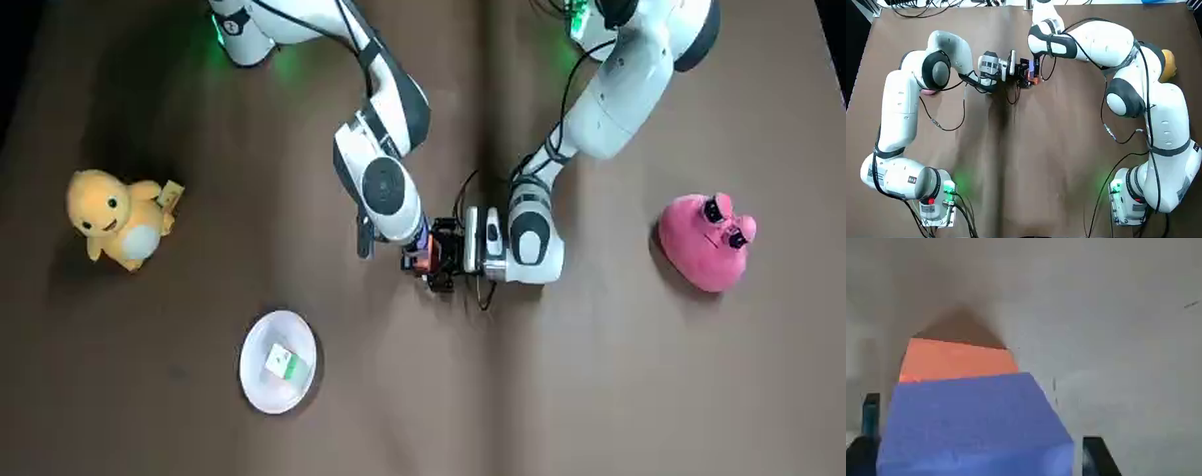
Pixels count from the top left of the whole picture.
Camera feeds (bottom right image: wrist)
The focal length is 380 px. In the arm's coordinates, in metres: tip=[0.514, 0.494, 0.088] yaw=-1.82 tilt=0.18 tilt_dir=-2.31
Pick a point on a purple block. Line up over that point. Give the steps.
Purple block: pixel (972, 440)
Going straight down, the gripper lands at: (982, 442)
Gap right in the picture ~ -0.006 m
Gap up in the picture ~ 0.020 m
Picture right, in the arm's axes = (cos(yaw), sin(yaw)) = (cos(-1.82), sin(-1.82)) = (-0.247, -0.969)
Picture up, in the arm's axes = (-sin(yaw), cos(yaw)) = (0.969, -0.247)
Move = gap right * picture right + gap up * picture up = -0.006 * (-0.247, -0.969) + 0.020 * (0.969, -0.247) = (0.021, 0.001) m
New position = tip + move = (0.514, 0.494) + (0.021, 0.001) = (0.535, 0.495) m
Length of the move = sqrt(0.021**2 + 0.001**2) = 0.021 m
Lined up before moving (within 0.02 m)? 0.021 >= 0.02, so no
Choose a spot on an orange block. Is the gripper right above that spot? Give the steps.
Orange block: pixel (956, 360)
Going straight down, the gripper lands at: (982, 442)
Gap right in the picture ~ -0.009 m
Gap up in the picture ~ 0.017 m
Picture right, in the arm's axes = (cos(yaw), sin(yaw)) = (cos(-1.82), sin(-1.82)) = (-0.247, -0.969)
Picture up, in the arm's axes = (-sin(yaw), cos(yaw)) = (0.969, -0.247)
Move = gap right * picture right + gap up * picture up = -0.009 * (-0.247, -0.969) + 0.017 * (0.969, -0.247) = (0.019, 0.005) m
New position = tip + move = (0.514, 0.494) + (0.019, 0.005) = (0.533, 0.499) m
Length of the move = sqrt(0.019**2 + 0.005**2) = 0.01965 m
Lined up (within 0.02 m)? 0.01965 < 0.02, so yes
